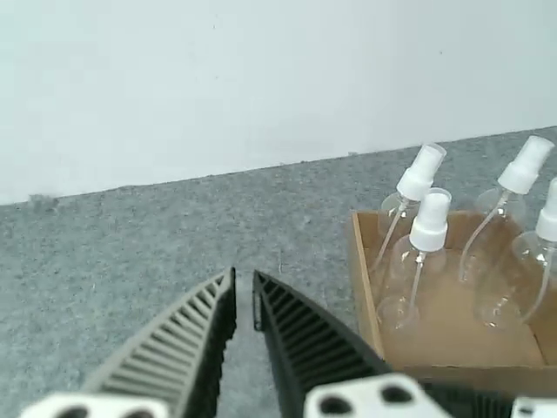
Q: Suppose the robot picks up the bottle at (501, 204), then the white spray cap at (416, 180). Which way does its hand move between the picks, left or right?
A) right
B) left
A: B)
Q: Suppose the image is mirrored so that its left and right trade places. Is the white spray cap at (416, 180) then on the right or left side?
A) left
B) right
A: A)
